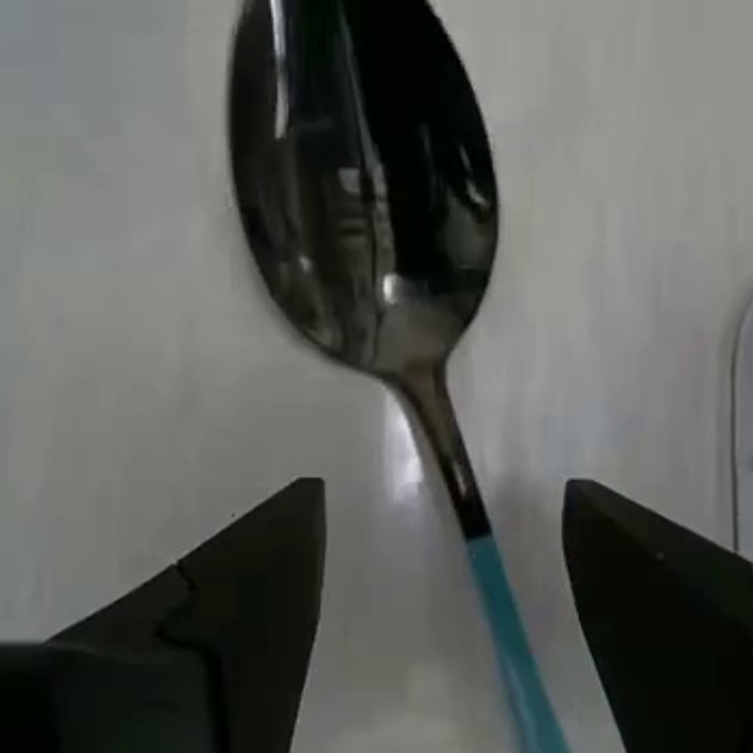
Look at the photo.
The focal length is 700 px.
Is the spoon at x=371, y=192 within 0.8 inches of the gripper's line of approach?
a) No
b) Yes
a

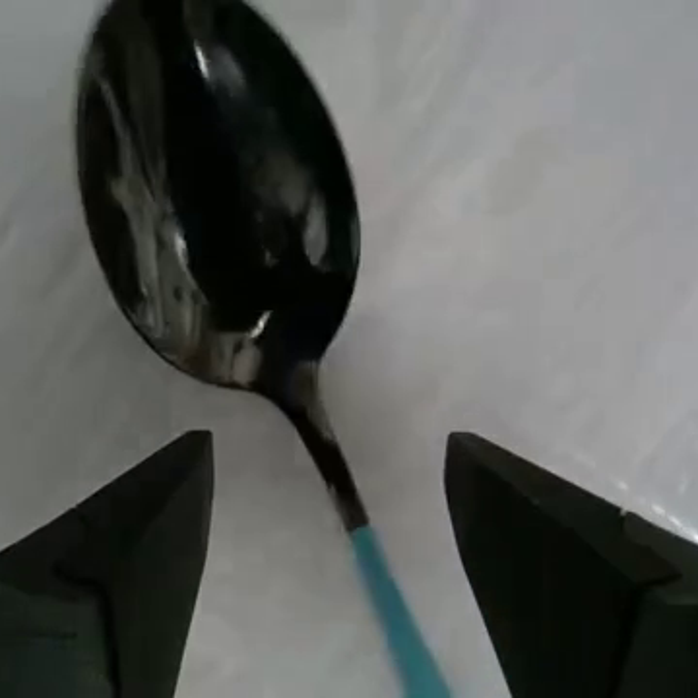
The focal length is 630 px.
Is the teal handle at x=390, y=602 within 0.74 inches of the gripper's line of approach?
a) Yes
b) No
b

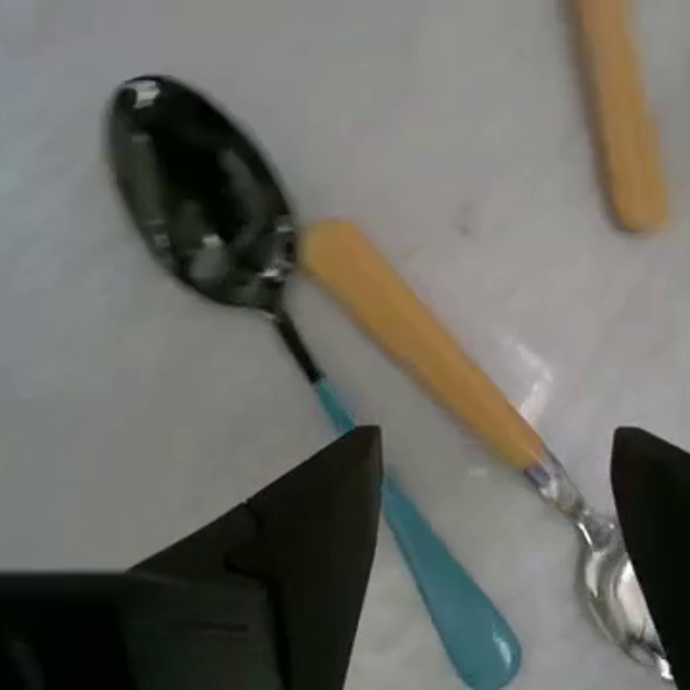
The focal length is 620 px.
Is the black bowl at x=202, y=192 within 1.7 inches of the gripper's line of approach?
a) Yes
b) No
b

